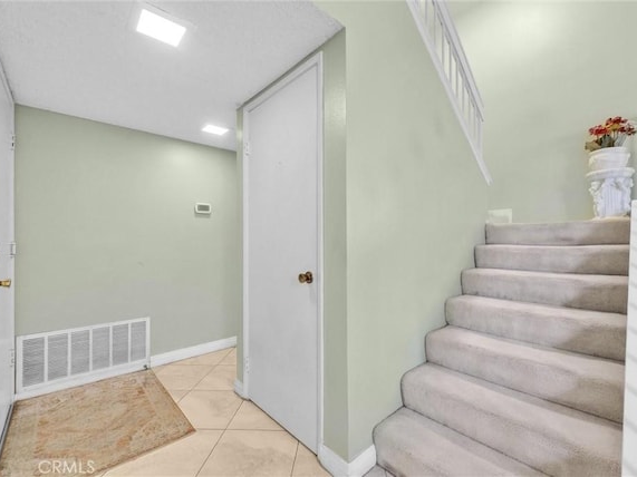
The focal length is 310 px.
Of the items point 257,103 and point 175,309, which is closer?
point 257,103

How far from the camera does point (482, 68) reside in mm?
3700

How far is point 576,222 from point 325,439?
2256 millimetres

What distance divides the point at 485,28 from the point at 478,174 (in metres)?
2.35

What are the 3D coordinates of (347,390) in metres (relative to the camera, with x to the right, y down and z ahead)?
(0.14, 0.73, 1.46)

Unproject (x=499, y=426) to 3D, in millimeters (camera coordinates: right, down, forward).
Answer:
(818, 848, 1340)

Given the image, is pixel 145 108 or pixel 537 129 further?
pixel 537 129

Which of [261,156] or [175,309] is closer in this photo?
[261,156]

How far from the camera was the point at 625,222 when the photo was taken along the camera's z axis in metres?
1.95

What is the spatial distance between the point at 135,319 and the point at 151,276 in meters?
0.37

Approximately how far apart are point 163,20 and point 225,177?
1.84 metres

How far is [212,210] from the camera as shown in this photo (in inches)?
124

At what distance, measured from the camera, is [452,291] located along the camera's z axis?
2.21m

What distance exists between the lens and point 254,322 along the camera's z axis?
7.01ft

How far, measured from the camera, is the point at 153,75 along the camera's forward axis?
1.87 meters

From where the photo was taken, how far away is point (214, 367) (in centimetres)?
277

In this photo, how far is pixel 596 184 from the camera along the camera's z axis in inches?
103

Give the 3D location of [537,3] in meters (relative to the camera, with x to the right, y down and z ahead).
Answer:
(2.41, -2.58, 3.24)

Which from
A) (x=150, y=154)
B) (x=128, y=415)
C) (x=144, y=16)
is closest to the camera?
(x=144, y=16)

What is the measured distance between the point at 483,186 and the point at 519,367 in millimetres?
1703

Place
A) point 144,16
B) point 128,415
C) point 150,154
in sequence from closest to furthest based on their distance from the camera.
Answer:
point 144,16 → point 128,415 → point 150,154

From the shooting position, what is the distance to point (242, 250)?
225cm

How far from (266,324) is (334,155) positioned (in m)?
1.19
